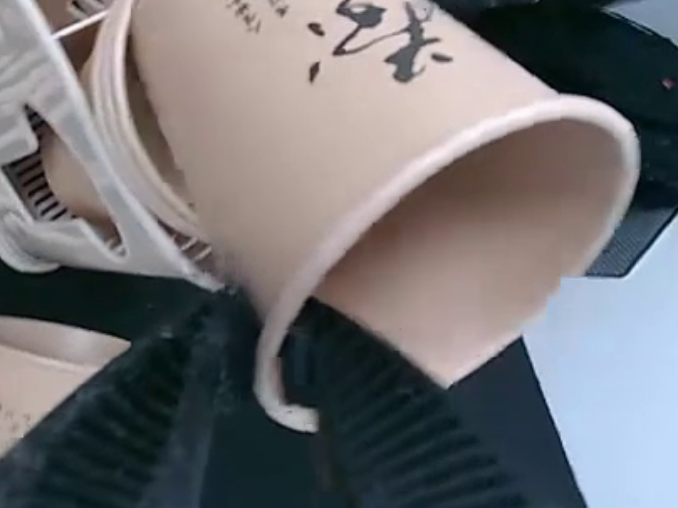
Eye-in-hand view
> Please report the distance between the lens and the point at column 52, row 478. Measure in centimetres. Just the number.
9.1
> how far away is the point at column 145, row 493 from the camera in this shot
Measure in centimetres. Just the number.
9.1
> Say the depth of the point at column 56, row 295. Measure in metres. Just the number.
0.315
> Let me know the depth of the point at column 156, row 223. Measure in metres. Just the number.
0.192
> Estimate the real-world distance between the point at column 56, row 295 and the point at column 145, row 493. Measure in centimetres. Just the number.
24.4
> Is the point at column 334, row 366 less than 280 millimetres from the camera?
Yes.
